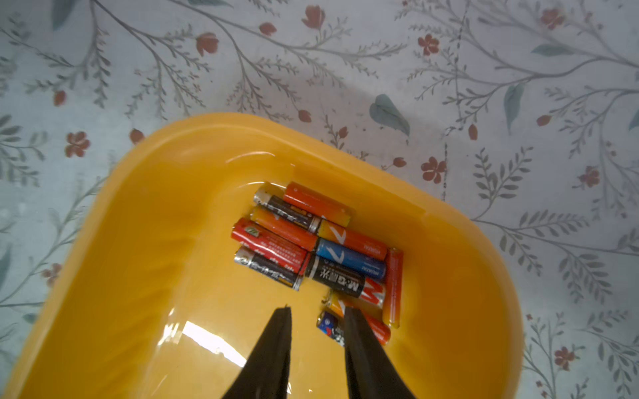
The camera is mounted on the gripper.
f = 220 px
[request] what is distance of the point at <418, 293> to the camera
Report lengths in centimeters. No need to be exact. Format: JSON
[reply] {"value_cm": 14}
[request] how far the point at <418, 293> from the point at <346, 63>
Report lengths in centimeters. No need to be exact. Format: JSON
[reply] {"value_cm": 15}
[request] What's the depth of the point at <200, 240> in this frame in centimeters? No need to be exact. Format: JSON
[reply] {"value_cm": 14}
[request] How far does the point at <130, 71> lie from the point of view of this shot in centimeters? No need to be exact. Format: JSON
[reply] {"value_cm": 15}
[request] What's the z-distance of the point at <196, 254> from the camera in centimeters? No need to be exact. Format: JSON
[reply] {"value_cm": 14}
[request] What's the camera's distance to the point at <128, 90> in centimeters? No need to be exact. Format: JSON
[reply] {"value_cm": 15}
[request] Estimate depth: the point at <324, 23>. Report lengths in centimeters. No need to be exact. Format: JSON
[reply] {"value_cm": 16}
